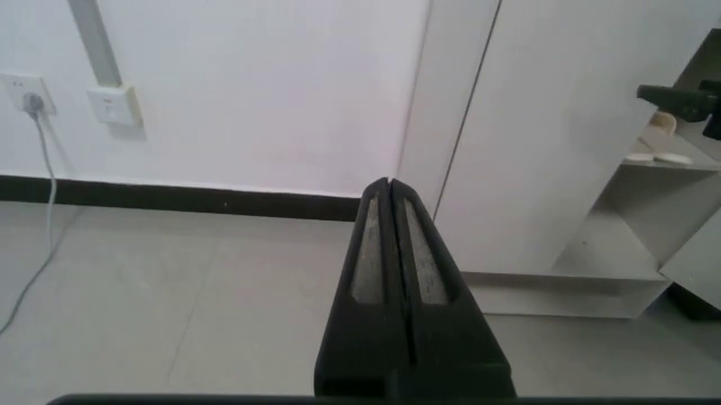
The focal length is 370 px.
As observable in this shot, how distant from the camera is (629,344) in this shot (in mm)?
763

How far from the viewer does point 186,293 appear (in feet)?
2.361

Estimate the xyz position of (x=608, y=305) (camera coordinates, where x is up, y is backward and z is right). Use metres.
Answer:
(-0.226, -0.811, 0.574)

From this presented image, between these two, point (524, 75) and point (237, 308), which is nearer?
point (524, 75)

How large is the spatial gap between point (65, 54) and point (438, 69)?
67.1 centimetres

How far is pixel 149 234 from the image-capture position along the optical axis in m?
0.805

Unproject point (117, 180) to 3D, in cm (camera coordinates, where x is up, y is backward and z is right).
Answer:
(5.7, -81.3, -53.6)

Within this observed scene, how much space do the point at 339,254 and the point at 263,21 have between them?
491 millimetres

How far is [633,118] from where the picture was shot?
0.487 meters

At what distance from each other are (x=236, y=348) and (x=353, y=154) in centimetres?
45.3

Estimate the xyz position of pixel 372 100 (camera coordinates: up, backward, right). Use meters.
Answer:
(0.213, -0.735, 0.032)

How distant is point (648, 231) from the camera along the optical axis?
741 mm

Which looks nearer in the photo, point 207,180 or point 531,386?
point 531,386

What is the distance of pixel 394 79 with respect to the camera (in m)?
0.711

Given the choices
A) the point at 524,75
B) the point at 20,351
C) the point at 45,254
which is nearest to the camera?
the point at 524,75

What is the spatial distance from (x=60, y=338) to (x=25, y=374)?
6.5cm

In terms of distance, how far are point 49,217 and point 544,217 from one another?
39.17 inches

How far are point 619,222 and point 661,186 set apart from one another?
0.118 m

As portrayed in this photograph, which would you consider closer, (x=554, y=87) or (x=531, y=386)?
(x=554, y=87)

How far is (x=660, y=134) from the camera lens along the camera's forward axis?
68.3 centimetres

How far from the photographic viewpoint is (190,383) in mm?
602

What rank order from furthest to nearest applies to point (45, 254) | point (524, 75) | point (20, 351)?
point (45, 254) > point (20, 351) > point (524, 75)

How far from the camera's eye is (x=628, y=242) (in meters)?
0.766
